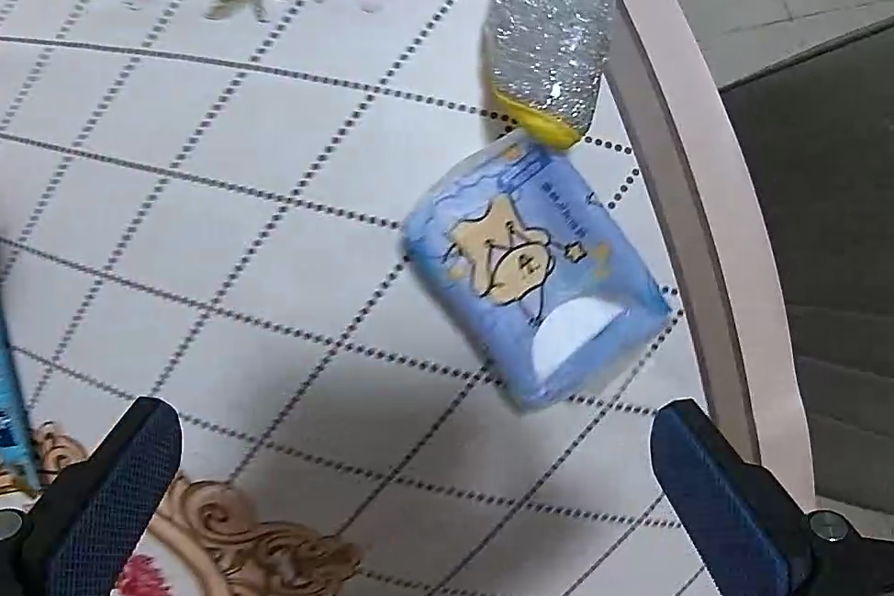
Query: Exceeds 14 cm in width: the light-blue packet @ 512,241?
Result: no
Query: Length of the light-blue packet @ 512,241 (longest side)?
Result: approximately 9.6 cm
